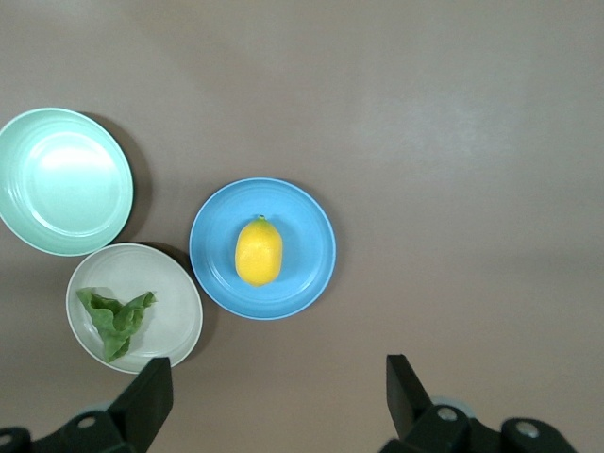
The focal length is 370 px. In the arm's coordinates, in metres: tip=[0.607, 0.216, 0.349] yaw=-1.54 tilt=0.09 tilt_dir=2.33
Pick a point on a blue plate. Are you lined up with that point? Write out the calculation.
Blue plate: pixel (298, 217)
Where the gripper would land: (310, 227)
Gap right in the picture ≈ -0.017 m
Gap up in the picture ≈ 0.014 m
Picture right, in the arm's axes = (cos(yaw), sin(yaw)) = (cos(-1.54), sin(-1.54)) = (0.031, -1.000)
Picture up, in the arm's axes = (-sin(yaw), cos(yaw)) = (1.000, 0.031)
Move = gap right × picture right + gap up × picture up = -0.017 × (0.031, -1.000) + 0.014 × (1.000, 0.031) = (0.013, 0.017) m
Target = tip + move = (0.607, 0.216) + (0.013, 0.017) = (0.620, 0.233) m
Length of the move = √(0.013² + 0.017²) = 0.021 m
Lined up (within 0.02 m)? 0.021 ≥ 0.02, so no
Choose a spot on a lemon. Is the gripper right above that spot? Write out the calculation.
Lemon: pixel (259, 252)
Where the gripper would land: (310, 227)
Gap right in the picture ≈ -0.064 m
Gap up in the picture ≈ -0.022 m
Picture right, in the arm's axes = (cos(yaw), sin(yaw)) = (cos(-1.54), sin(-1.54)) = (0.031, -1.000)
Picture up, in the arm's axes = (-sin(yaw), cos(yaw)) = (1.000, 0.031)
Move = gap right × picture right + gap up × picture up = -0.064 × (0.031, -1.000) + (-0.022) × (1.000, 0.031) = (-0.024, 0.063) m
Target = tip + move = (0.607, 0.216) + (-0.024, 0.063) = (0.583, 0.279) m
Length of the move = √((-0.024)² + 0.063²) = 0.067 m
Lined up (within 0.02 m)? 0.067 ≥ 0.02, so no
